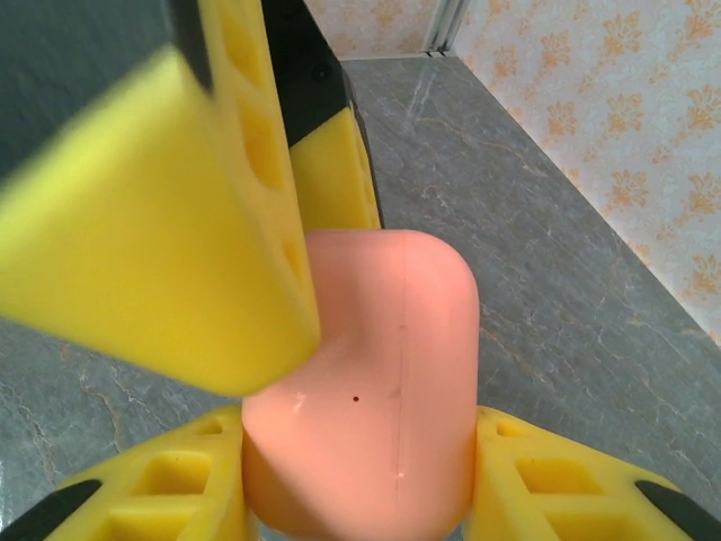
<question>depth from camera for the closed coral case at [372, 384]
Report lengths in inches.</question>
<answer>about 2.9in</answer>
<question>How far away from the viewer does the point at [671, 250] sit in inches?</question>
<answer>about 21.3in</answer>
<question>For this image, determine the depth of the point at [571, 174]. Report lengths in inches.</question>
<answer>about 25.1in</answer>
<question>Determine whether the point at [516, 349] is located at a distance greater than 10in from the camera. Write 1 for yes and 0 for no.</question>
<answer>1</answer>
